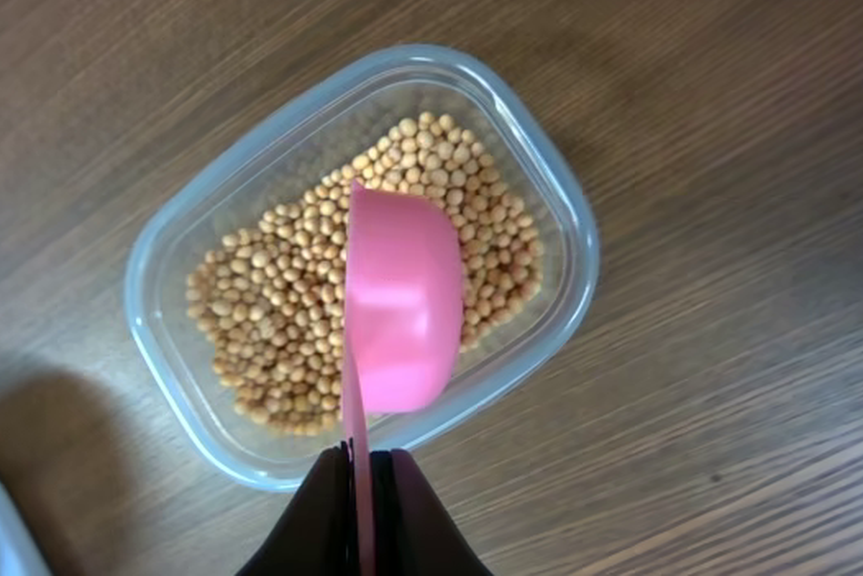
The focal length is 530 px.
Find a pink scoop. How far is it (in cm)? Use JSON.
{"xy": [402, 314], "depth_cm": 13.9}
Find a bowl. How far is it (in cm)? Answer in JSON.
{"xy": [407, 81], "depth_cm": 17.9}
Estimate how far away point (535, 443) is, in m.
0.237
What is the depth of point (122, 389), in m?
0.283
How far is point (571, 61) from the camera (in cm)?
22.9
